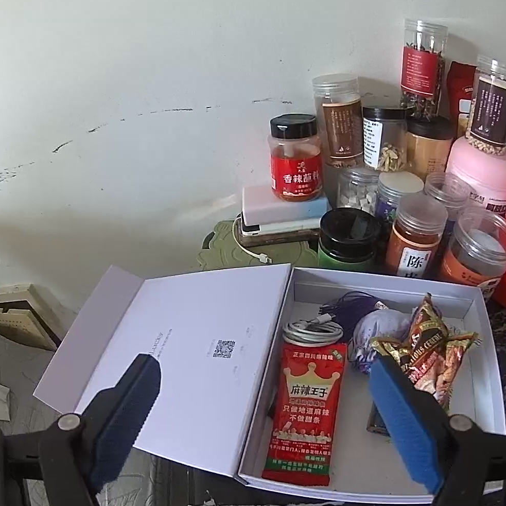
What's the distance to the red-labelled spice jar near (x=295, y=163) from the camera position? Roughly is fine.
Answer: 39 centimeters
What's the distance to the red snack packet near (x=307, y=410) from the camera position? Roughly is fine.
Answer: 26 centimeters
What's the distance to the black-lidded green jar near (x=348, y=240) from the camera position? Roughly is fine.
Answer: 35 centimeters
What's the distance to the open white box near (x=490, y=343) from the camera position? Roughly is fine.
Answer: 26 centimeters
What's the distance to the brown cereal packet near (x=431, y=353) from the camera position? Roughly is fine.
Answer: 23 centimeters
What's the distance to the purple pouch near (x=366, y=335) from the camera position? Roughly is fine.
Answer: 30 centimeters
